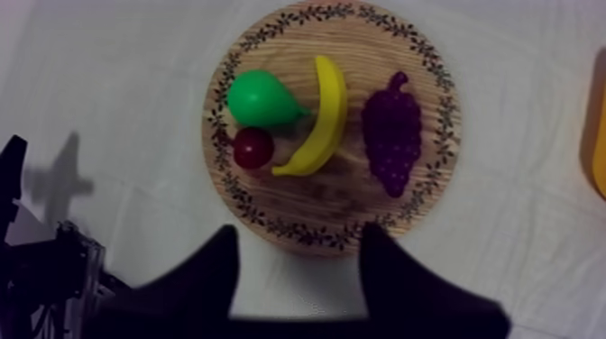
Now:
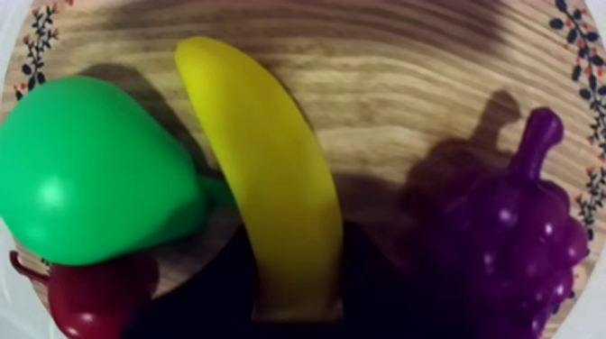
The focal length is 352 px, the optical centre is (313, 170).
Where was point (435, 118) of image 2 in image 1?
[369, 86]
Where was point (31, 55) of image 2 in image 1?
[224, 73]
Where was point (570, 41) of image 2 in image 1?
[418, 52]
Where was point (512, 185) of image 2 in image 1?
[385, 91]
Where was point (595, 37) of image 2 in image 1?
[431, 48]
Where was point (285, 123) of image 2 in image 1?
[320, 83]
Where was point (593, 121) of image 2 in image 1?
[436, 79]
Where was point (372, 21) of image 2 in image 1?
[346, 59]
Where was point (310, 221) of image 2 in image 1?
[327, 106]
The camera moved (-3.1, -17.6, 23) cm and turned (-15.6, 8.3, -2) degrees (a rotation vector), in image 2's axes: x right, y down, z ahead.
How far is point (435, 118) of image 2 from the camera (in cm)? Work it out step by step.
Match in image 1: (369, 86)
Lens distortion: too large to triangulate
Depth ≈ 12.5 cm
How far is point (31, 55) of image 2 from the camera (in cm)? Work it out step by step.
Match in image 1: (224, 73)
Lens distortion: too large to triangulate
Depth ≈ 11.5 cm
